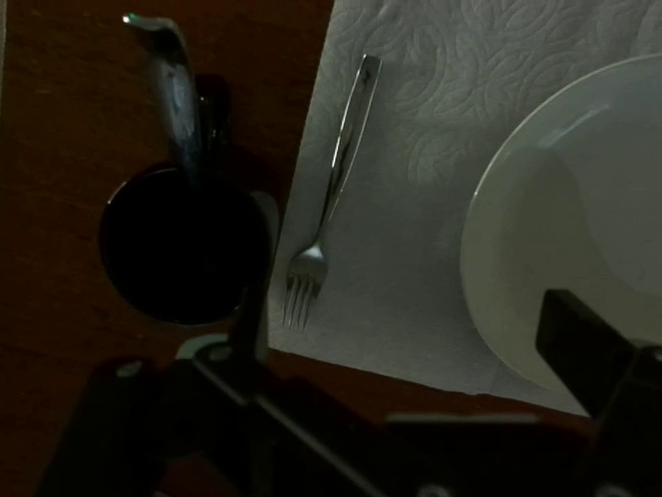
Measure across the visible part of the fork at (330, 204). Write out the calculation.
True size ≈ 18.6 cm
Edge pixels: (287, 327), (381, 62)
Apparent size = √((381 - 287)² + (327 - 62)²) = 281 px
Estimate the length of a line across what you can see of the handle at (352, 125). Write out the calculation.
True size ≈ 11.9 cm
Edge pixels: (319, 240), (372, 56)
Apparent size = √((372 - 319)² + (240 - 56)²) = 191 px
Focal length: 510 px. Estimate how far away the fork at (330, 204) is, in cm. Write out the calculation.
Depth = focal length × true size / apparent size = 510 × 18.6 / 281 = 33.8 cm
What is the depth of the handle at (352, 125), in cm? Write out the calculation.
Depth = focal length × true size / apparent size = 510 × 11.9 / 191 = 31.8 cm
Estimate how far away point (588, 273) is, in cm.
33.6
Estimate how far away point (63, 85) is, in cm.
31.5
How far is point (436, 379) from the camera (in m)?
0.37
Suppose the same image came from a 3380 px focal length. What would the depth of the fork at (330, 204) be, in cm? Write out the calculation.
Depth = focal length × true size / apparent size = 3380 × 18.6 / 281 = 223.7 cm
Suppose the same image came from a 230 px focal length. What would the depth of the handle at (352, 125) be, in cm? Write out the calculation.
Depth = focal length × true size / apparent size = 230 × 11.9 / 191 = 14.3 cm
